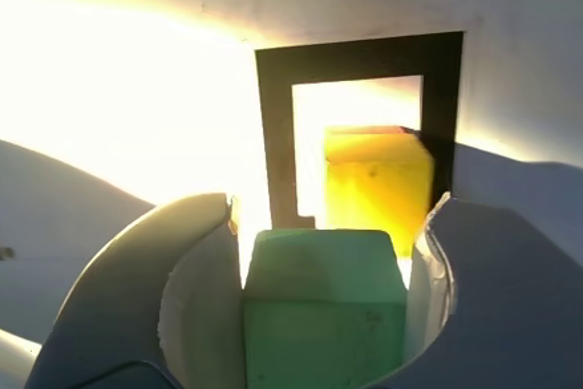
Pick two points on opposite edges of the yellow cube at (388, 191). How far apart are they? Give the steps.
Physical span ≈ 4.0 cm
Endpoints: (322, 191), (432, 191)
Apparent span = 432 - 322 = 110 px
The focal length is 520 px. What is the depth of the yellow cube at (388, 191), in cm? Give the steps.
Distance = focal length × physical span / apparent span = 520 × 4.0 / 110 = 18.9 cm
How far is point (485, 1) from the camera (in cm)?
23.0
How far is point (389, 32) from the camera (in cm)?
24.0
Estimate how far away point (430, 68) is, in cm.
24.5
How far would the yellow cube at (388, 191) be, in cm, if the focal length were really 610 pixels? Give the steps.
Distance = focal length × physical span / apparent span = 610 × 4.0 / 110 = 22.2 cm
